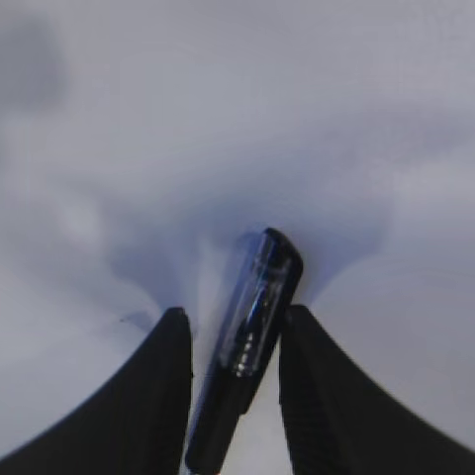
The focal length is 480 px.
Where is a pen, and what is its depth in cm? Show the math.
Pixel: (270, 284)
Opposite edges: (220, 346), (268, 364)
Apparent span = √((268 − 220)² + (364 − 346)²) = 51 px
True span ≈ 1.3 cm
Distance = focal length × true span ÷ apparent span = 480 × 1.3 ÷ 51 = 12.2 cm
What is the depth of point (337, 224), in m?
0.127
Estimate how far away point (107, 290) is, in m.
0.125
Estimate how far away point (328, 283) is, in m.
0.130
